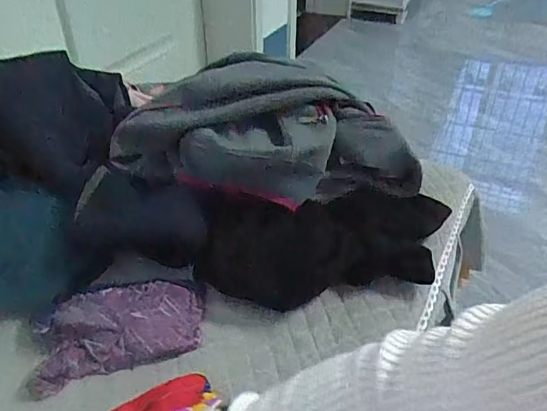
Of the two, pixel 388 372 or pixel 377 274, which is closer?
pixel 388 372

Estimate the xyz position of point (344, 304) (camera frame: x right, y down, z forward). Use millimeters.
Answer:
(81, 113, 556)

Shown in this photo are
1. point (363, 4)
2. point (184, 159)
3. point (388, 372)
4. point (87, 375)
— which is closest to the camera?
point (388, 372)

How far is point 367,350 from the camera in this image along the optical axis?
0.30 meters

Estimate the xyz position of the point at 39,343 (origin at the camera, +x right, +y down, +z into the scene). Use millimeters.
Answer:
(-241, 142, 501)

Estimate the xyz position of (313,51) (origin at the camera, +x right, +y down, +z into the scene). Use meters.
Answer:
(0.187, -0.714, 2.258)

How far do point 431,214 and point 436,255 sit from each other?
0.184ft

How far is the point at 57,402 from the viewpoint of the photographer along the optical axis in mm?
481

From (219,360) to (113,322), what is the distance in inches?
4.82

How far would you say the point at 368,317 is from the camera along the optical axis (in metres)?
0.55

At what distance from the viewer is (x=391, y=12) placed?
229.9cm

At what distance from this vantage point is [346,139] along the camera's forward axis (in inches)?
24.81

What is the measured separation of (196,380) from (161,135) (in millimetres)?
302

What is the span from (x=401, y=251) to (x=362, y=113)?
187mm

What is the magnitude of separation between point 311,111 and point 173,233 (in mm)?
230

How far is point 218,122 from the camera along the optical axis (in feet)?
1.97

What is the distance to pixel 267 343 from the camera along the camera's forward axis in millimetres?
523

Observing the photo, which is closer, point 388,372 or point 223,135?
point 388,372

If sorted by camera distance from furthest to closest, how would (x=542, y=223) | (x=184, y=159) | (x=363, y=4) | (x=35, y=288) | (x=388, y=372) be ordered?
1. (x=363, y=4)
2. (x=542, y=223)
3. (x=184, y=159)
4. (x=35, y=288)
5. (x=388, y=372)

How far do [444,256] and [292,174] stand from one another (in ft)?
0.79

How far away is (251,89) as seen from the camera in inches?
24.04

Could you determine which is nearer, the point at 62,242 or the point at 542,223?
the point at 62,242

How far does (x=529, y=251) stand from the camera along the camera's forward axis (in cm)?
124.3
